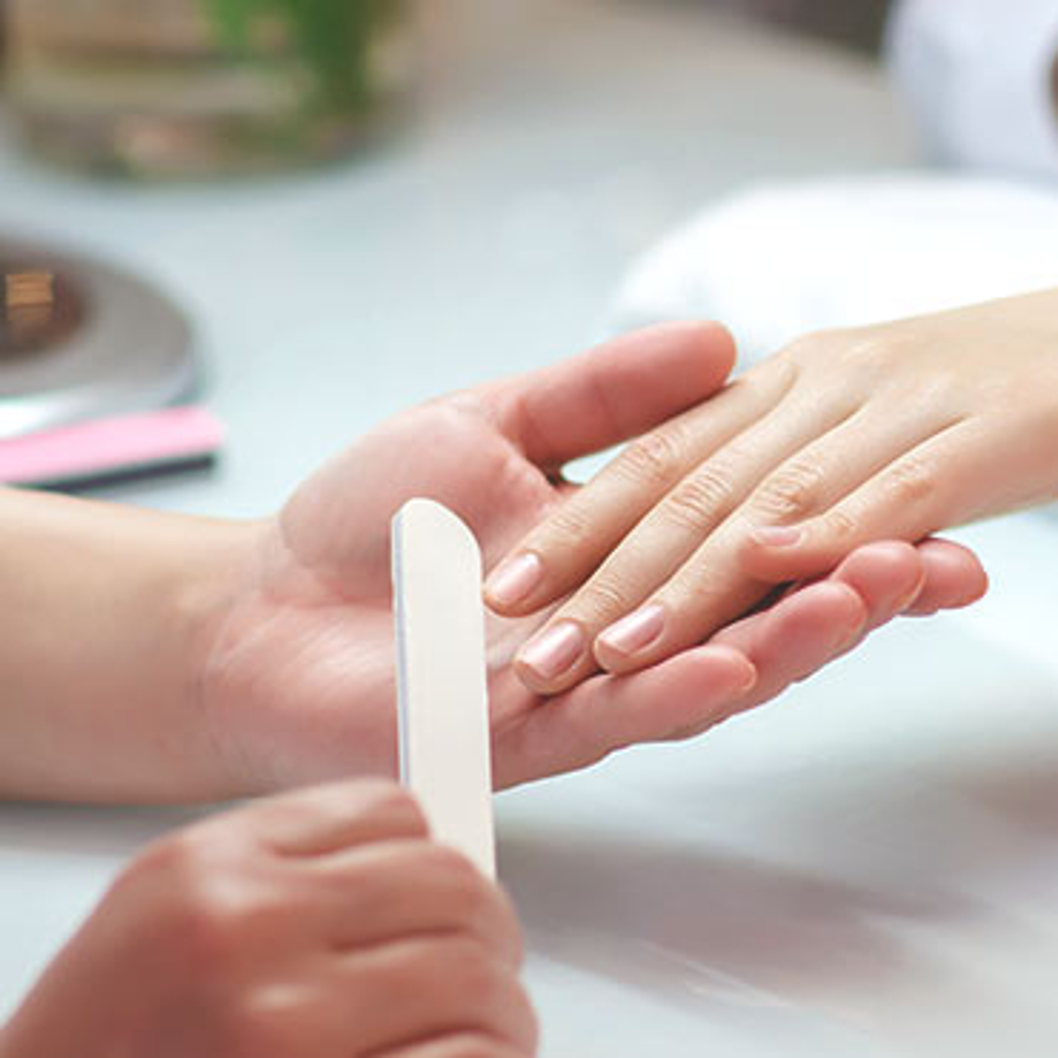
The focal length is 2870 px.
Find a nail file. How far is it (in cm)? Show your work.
Position in the image: (444, 676)
Endpoints: (427, 501), (487, 876)
Size in pixels = √((487 − 427)² + (876 − 501)²) = 380 px
Actual size ≈ 8.3 cm
Depth = focal length × actual size ÷ size in pixels = 2870 × 8.3 ÷ 380 = 62.7 cm
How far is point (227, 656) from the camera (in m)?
0.72
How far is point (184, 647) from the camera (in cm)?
72.9
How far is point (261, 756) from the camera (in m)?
0.71
